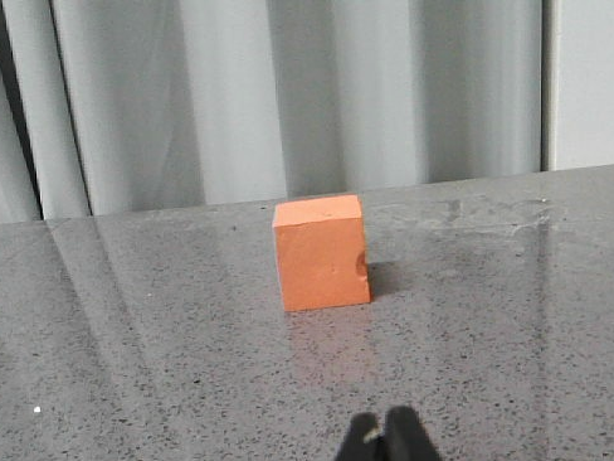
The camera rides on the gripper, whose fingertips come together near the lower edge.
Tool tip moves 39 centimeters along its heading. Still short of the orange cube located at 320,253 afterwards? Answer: no
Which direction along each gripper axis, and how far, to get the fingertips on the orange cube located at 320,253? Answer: 4.1 centimeters left, 4.7 centimeters down and 27.9 centimeters forward
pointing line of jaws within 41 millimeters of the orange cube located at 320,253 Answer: no
